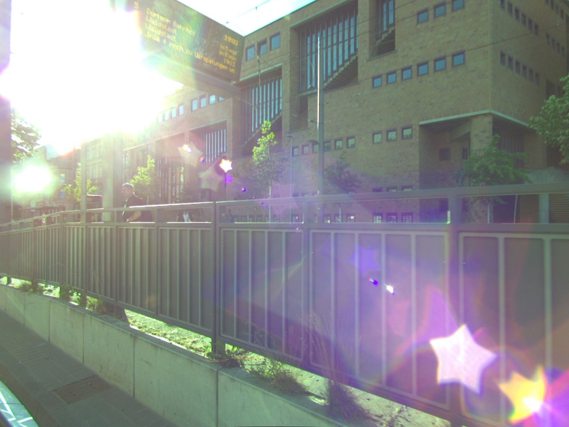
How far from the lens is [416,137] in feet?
86.5

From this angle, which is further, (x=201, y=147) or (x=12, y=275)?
(x=201, y=147)

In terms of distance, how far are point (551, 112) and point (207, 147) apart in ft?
128

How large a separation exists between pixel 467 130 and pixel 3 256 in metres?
27.0

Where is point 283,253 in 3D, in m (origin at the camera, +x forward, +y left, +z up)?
(14.71, 0.06, -1.60)

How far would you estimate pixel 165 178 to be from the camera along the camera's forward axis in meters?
52.2

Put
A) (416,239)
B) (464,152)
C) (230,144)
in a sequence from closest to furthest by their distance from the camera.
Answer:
1. (416,239)
2. (464,152)
3. (230,144)

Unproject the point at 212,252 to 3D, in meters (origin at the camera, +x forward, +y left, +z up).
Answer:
(15.45, 3.16, -1.67)

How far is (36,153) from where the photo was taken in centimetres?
1056

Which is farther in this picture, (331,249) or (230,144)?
(230,144)

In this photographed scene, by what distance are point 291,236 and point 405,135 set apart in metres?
16.6

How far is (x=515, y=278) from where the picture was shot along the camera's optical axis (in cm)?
842

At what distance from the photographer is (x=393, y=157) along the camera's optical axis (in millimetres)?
27521

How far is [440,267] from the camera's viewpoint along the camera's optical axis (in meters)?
10.5

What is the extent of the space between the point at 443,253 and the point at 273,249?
6.65m

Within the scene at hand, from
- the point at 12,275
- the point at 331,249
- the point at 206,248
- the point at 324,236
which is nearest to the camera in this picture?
the point at 12,275

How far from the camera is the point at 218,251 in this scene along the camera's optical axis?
16.8 m

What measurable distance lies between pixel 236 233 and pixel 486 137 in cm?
1757

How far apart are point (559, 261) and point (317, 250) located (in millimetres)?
7292

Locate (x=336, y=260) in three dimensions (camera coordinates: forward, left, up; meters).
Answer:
(12.47, -1.82, -1.60)

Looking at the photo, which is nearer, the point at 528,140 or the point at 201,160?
the point at 528,140

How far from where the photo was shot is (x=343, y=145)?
30.4 meters

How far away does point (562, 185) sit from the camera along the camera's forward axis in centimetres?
2563
